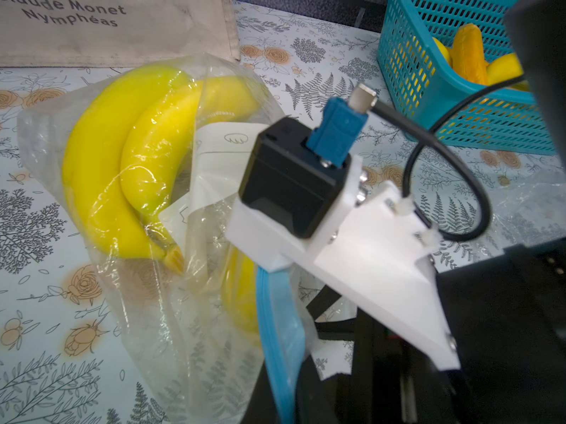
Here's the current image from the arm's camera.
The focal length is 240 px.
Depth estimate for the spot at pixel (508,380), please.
2.8 inches

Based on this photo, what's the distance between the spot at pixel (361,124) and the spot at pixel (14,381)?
10.0 inches

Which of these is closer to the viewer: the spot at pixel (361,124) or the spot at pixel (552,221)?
the spot at pixel (361,124)

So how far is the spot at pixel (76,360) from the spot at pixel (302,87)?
14.3 inches

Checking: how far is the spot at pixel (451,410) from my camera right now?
3.0 inches

